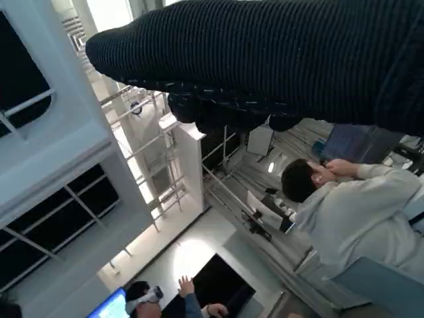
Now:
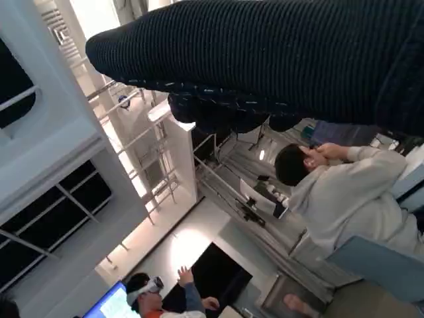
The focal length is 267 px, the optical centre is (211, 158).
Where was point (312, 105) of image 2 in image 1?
on the gripper
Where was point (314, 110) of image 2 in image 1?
on the gripper
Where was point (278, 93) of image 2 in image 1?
on the gripper
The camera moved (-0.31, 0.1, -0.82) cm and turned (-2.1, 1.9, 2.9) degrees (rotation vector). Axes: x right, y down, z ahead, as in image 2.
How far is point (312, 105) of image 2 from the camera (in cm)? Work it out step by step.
Match in image 1: it moves with the camera, so can't triangulate
Estimated depth: about 6.9 cm
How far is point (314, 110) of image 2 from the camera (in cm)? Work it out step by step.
Match in image 1: it moves with the camera, so can't triangulate
Estimated depth: about 7.0 cm
